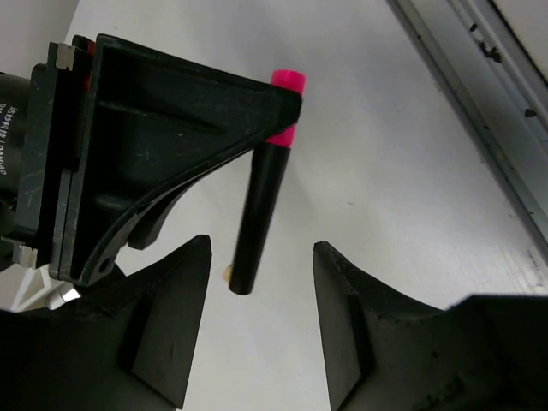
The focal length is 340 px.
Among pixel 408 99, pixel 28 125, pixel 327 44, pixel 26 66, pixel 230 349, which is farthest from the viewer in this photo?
pixel 26 66

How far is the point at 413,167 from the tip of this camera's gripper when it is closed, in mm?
175

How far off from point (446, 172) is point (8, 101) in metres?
0.269

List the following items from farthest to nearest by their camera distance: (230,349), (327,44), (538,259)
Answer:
(230,349), (327,44), (538,259)

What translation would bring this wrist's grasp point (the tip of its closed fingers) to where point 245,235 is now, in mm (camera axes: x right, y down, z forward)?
(-7, -4, 5)

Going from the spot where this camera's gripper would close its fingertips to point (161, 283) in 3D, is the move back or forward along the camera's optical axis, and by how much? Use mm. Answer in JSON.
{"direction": "back", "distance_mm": 59}

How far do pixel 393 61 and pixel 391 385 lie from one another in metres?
0.269

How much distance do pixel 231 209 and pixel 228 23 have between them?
0.210 metres

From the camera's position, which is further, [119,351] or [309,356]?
[309,356]

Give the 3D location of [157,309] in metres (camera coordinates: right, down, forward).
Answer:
(-0.029, 0.025, 0.084)

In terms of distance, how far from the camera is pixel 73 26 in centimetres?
61.3

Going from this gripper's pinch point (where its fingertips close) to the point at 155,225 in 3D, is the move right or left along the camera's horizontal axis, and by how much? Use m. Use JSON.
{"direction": "left", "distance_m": 0.057}

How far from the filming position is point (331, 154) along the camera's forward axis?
313 millimetres

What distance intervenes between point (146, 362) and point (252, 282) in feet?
0.277

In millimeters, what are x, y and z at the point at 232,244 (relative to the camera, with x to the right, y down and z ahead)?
(-51, 44, 415)

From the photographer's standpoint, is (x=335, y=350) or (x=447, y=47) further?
(x=447, y=47)

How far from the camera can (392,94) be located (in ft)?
0.893

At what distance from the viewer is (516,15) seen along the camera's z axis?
0.211 metres

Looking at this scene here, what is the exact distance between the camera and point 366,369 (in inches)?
2.47

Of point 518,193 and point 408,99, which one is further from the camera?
point 408,99

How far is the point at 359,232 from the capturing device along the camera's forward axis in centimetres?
30.6

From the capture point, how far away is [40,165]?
12.9 cm

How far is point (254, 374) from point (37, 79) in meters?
0.399

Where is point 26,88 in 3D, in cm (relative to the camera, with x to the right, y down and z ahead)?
(-10.6, -5.2, 14.3)

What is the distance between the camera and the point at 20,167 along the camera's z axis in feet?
0.457

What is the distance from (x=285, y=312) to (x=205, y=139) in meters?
0.278

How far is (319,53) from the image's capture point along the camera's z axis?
1.009ft
